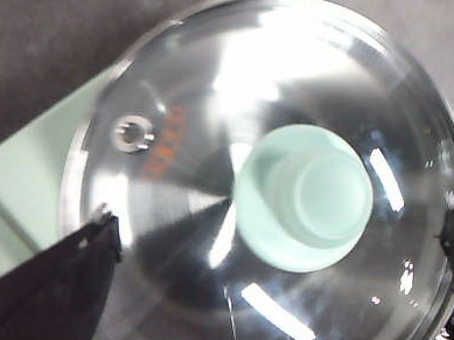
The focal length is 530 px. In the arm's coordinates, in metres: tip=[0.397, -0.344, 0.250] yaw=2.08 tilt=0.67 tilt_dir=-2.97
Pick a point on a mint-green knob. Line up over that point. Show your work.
Mint-green knob: at (304, 196)
Where the gripper would land: (245, 233)
Offset right in the image ≈ 0.012 m
Offset up in the image ≈ 0.009 m
Image right, in the arm's axes = (cos(yaw), sin(yaw)) = (cos(2.08), sin(2.08)) = (-0.487, 0.873)
Image up, in the arm's axes = (-sin(yaw), cos(yaw)) = (-0.873, -0.487)
Move = offset right × image right + offset up × image up = 0.012 × (-0.487, 0.873) + 0.009 × (-0.873, -0.487) = (-0.014, 0.006) m
New position = tip + move = (0.397, -0.344) + (-0.014, 0.006) = (0.383, -0.338) m
Length of the move = √((-0.014)² + 0.006²) = 0.015 m
Lined up to begin with (within 0.02 m)? 0.015 < 0.02, so yes
